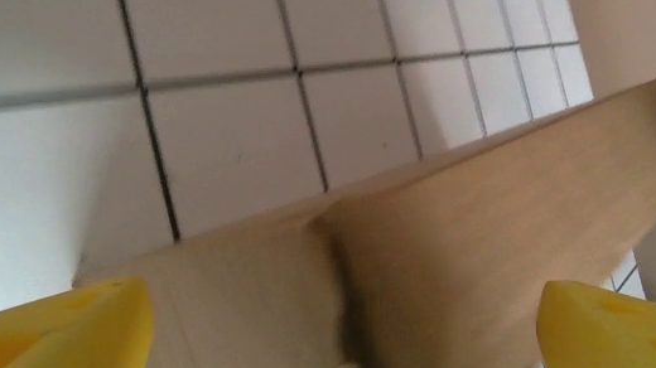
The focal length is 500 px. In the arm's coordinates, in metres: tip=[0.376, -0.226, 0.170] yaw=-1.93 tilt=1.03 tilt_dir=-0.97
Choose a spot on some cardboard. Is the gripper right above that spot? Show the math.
Cardboard: at (374, 301)
Where the gripper would land: (344, 304)
Gap right in the image ≈ 0.000 m
Gap up in the image ≈ 0.000 m
Image right, in the arm's axes = (cos(yaw), sin(yaw)) = (cos(-1.93), sin(-1.93)) = (-0.352, -0.936)
Image up, in the arm's axes = (-sin(yaw), cos(yaw)) = (0.936, -0.352)
Move = gap right · image right + gap up · image up = 0.000 · (-0.352, -0.936) + 0.000 · (0.936, -0.352) = (0.000, 0.000) m
Goal = tip + move = (0.376, -0.226) + (0.000, 0.000) = (0.376, -0.226) m
Distance to move = √(0.000² + 0.000²) = 0.000 m
Lined up (within 0.02 m)? 0.000 < 0.02, so yes
